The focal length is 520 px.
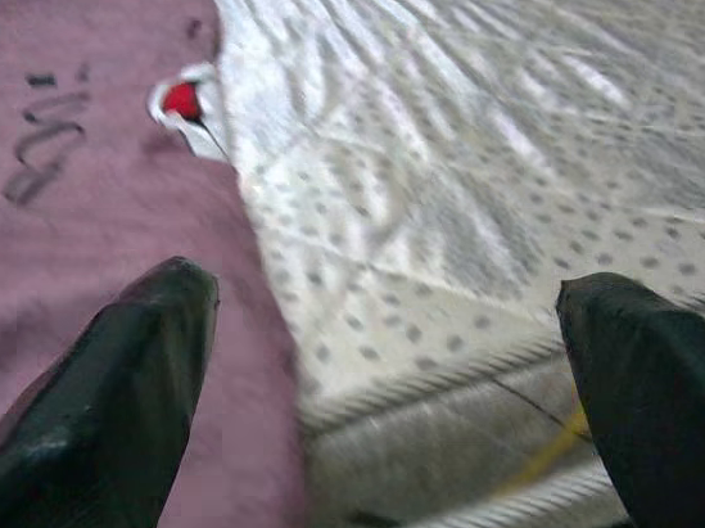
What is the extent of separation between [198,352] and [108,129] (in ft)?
0.872

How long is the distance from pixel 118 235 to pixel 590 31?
45.1cm

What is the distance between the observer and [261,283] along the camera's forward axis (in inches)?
8.00

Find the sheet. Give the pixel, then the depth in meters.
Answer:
(64,219), 0.227 meters

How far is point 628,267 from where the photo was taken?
0.854 ft

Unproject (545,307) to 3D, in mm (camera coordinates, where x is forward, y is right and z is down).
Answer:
(243, 89, 20)

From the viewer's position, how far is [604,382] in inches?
3.42

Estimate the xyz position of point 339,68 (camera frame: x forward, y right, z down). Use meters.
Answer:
(0.431, -0.011, -0.161)

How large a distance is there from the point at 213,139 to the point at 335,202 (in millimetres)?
92

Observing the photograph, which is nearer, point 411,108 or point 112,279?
point 112,279

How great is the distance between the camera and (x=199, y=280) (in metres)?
0.094

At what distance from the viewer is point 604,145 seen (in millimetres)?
340

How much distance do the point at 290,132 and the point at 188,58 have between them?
11.4 cm

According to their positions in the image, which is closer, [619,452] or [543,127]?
[619,452]

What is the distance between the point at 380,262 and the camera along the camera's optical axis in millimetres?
266

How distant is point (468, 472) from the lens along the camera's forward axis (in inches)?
8.75

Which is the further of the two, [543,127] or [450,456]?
[543,127]

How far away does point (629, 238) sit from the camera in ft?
0.905
